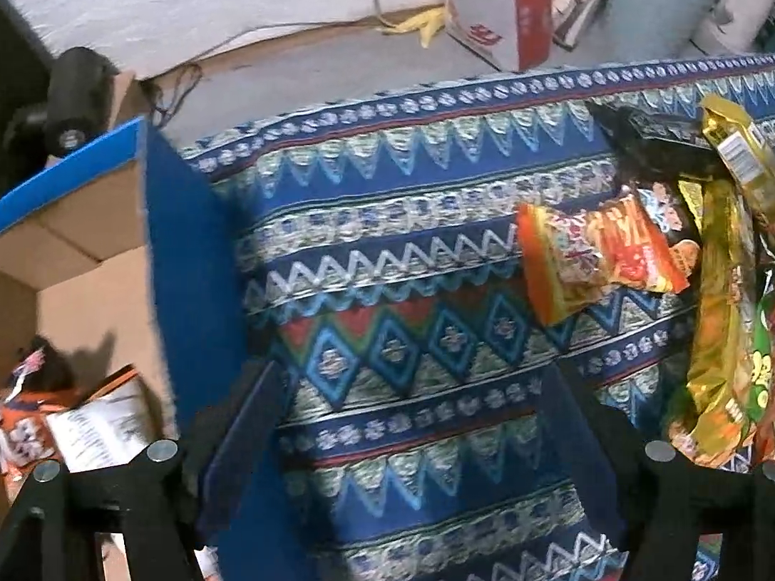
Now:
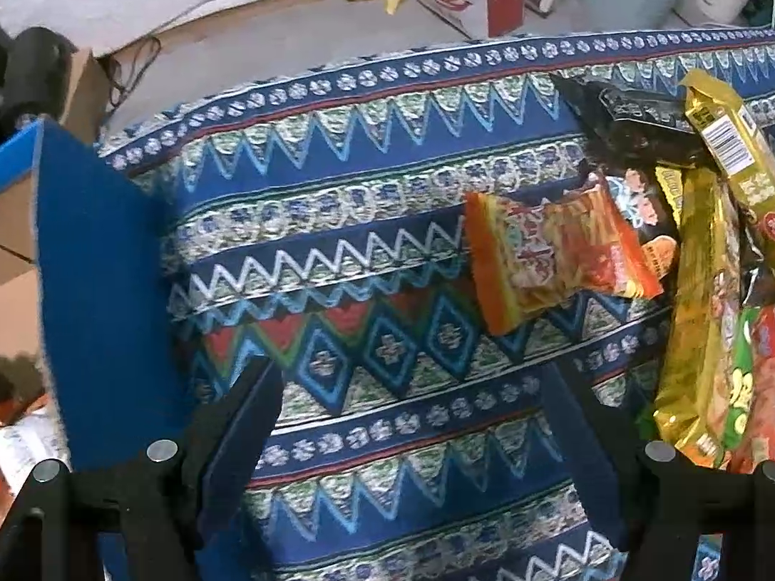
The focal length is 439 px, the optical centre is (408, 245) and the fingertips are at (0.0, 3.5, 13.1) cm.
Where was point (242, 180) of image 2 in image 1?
[318, 189]
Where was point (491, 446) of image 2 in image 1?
[542, 427]
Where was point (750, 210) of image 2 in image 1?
[762, 215]
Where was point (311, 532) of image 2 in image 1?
[378, 508]
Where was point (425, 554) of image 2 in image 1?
[481, 531]
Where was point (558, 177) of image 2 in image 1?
[594, 191]
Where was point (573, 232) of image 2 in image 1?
[611, 234]
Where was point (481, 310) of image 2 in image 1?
[532, 305]
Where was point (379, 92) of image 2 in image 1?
[438, 115]
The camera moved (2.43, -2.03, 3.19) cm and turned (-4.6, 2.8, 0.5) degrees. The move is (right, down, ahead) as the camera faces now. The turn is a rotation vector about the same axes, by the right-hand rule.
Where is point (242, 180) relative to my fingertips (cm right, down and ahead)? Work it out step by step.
In image 1: (318, 189)
Lens distortion: too large to triangulate
Depth by eye ≈ 24.2 cm
Right of the camera ≈ -9.7 cm
Down from the camera ≈ -3.8 cm
Offset = (right, down, depth) - fingertips = (-9.7, -3.8, 24.2) - (0.0, 3.5, 13.1) = (-9.7, -7.3, 11.1) cm
Would closing now pinch that exact spot? no
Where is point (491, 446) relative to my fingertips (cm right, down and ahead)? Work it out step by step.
In image 1: (542, 427)
Lens distortion: noticeable, but triangulation still works here
Corrected for the turn = (542, 427) rotated by (4.6, -2.8, -0.5) degrees = (517, 384)
Parallax in y = 384 - 446 = -62 px
Pixels from centre = 384 - 245 = 139 px
Depth = (focal length · move down - pixels from centre · move ahead) / parallax = (439 · (-2.03) - 139 · 3.19) / (-62) = (-891.17 - 443.41) / (-62) = -1334.58 / (-62) = 21.5 cm
Right of the camera ≈ 4.5 cm
Down from the camera ≈ 10.8 cm
Offset = (right, down, depth) - fingertips = (4.5, 10.8, 21.5) - (0.0, 3.5, 13.1) = (4.5, 7.3, 8.4) cm
Would closing now pinch that exact spot? no
